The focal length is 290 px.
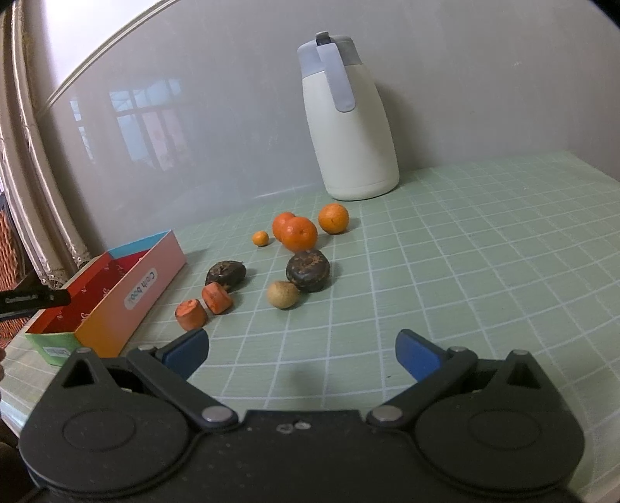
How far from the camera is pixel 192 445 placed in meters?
0.05

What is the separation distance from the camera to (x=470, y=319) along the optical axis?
17.6cm

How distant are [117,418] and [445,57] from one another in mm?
616

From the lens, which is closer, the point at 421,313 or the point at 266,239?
the point at 421,313

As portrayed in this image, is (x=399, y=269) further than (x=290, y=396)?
Yes

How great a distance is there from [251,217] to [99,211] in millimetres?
520

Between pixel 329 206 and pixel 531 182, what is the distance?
32.0 centimetres

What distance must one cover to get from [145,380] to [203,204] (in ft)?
1.97

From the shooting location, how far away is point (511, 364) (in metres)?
0.07

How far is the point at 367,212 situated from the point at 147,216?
557 millimetres

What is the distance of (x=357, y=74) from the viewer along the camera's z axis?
341mm

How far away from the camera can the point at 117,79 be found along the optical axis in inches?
18.76

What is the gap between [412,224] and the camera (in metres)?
0.32

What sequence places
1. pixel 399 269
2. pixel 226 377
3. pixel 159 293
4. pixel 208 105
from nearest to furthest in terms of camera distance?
pixel 226 377
pixel 399 269
pixel 159 293
pixel 208 105

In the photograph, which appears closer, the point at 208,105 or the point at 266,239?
the point at 266,239

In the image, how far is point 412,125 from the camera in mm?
465

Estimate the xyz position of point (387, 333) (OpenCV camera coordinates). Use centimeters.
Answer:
(6.0, 4.9, 19.4)

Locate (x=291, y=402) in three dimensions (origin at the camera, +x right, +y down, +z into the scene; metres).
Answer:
(-0.007, 0.086, 0.164)

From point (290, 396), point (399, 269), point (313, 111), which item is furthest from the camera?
point (313, 111)

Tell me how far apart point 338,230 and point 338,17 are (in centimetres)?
40.9

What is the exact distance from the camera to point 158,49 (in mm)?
438

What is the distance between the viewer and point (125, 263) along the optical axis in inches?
17.38

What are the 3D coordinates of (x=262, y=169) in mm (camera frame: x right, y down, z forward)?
(-81, -191, 555)
